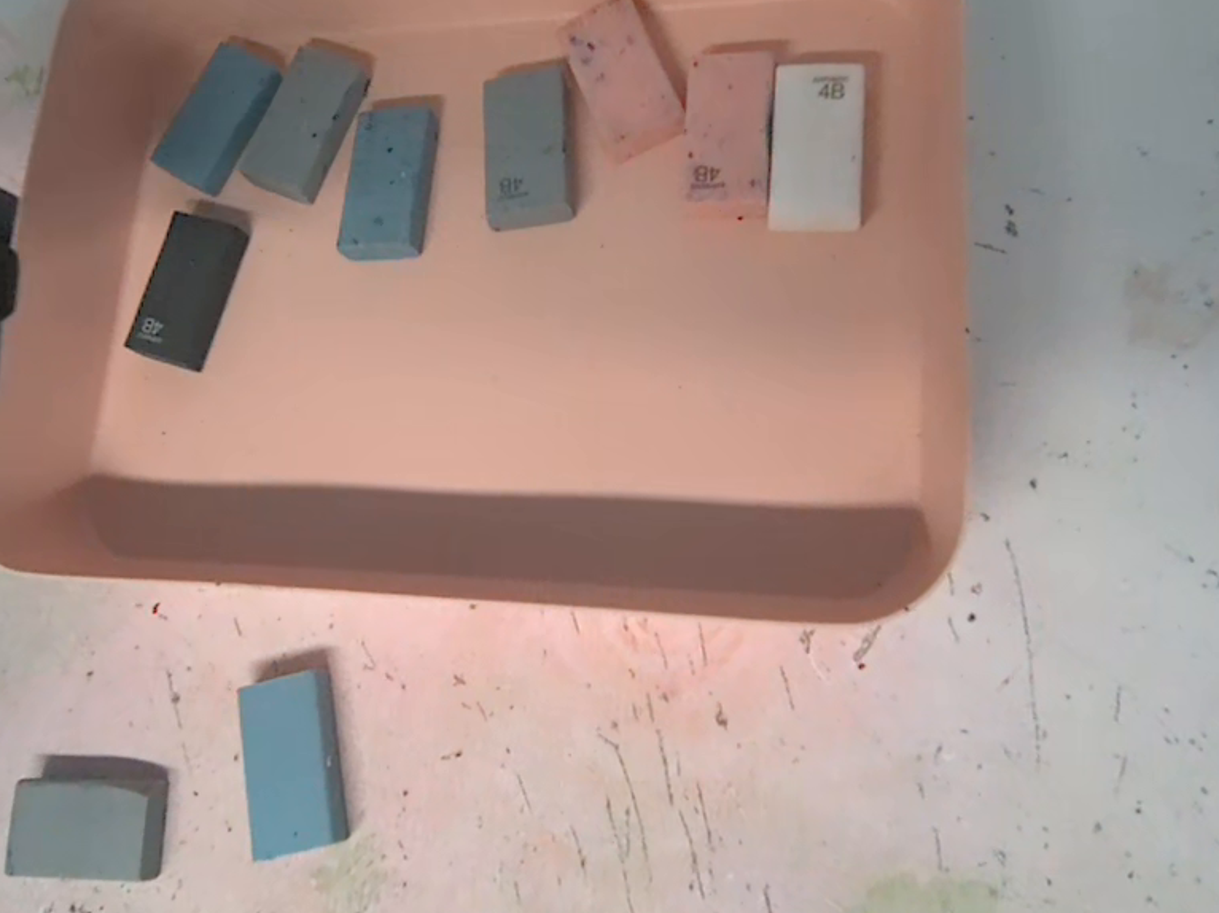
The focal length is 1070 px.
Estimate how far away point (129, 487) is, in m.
0.344
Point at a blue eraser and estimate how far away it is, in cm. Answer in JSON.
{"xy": [292, 729], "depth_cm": 30.0}
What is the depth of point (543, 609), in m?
0.300
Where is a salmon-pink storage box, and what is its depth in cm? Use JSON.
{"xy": [642, 404], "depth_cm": 30.8}
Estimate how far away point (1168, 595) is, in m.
0.264
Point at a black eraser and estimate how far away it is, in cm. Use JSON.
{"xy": [196, 264], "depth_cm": 34.7}
